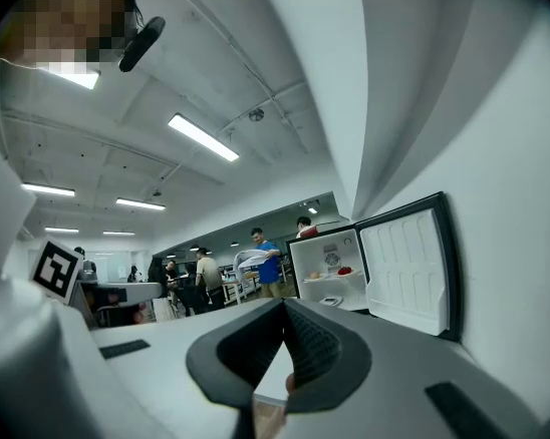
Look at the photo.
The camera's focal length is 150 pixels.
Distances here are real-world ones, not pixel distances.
How far are the spot at pixel (277, 180) and the spot at pixel (186, 177) from each other? -> Approx. 7.5 ft.
Locate a fridge with one point. If something is missing from the image, reply skip. -> (329, 267)
Find the real distance, not the image one, between the spot at pixel (159, 231) and the spot at pixel (330, 278). -> Approx. 21.3 ft.
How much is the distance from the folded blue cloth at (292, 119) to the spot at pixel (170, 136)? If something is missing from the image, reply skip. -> skip
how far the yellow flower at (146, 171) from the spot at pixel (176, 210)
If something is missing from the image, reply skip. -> skip
